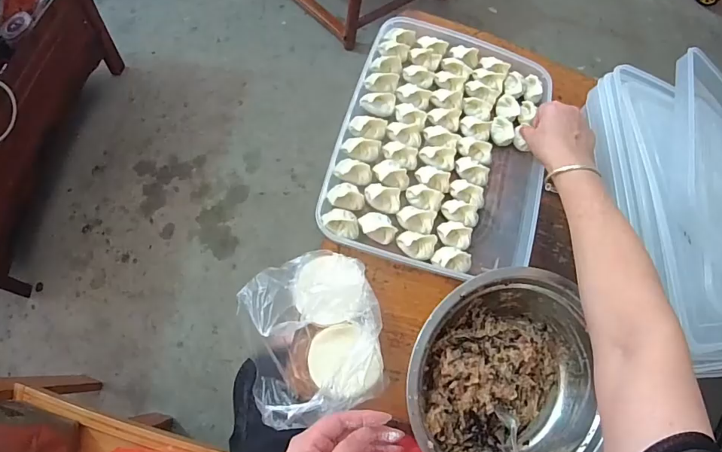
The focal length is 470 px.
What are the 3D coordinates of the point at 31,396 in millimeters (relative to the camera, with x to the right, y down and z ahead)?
(-548, 248, 581)

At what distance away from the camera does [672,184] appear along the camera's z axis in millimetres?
458

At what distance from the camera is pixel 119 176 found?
44.64 inches

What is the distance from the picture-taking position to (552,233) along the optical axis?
581 millimetres

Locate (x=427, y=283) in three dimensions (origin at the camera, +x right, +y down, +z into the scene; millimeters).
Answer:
(78, 68, 542)

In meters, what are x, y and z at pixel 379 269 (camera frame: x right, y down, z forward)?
(0.022, 0.051, 0.543)

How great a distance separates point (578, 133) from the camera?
0.493 metres

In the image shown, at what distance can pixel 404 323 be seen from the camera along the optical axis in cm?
52.1

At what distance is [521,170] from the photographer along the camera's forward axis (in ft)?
1.977

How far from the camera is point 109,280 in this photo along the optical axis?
104.8 centimetres

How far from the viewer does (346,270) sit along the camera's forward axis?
0.485 metres

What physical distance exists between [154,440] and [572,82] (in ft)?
2.799

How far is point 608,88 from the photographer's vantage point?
550mm

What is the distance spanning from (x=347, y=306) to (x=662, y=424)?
0.305 m

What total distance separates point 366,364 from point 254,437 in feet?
0.681
